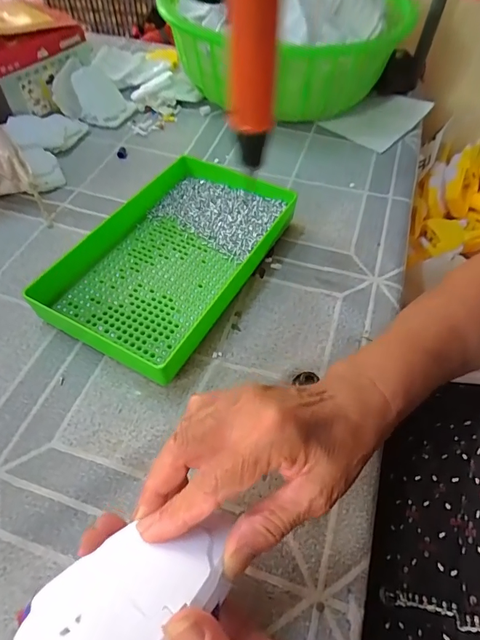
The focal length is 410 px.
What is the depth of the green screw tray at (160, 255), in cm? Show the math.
Edges: (225, 167), (89, 347)
Actual size ≈ 21.3 cm
Size in pixels = sqrt((225 - 89)^2 + (347 - 167)^2) = 226 px
Depth = focal length * actual size / size in pixels = 410 * 21.3 / 226 = 38.6 cm
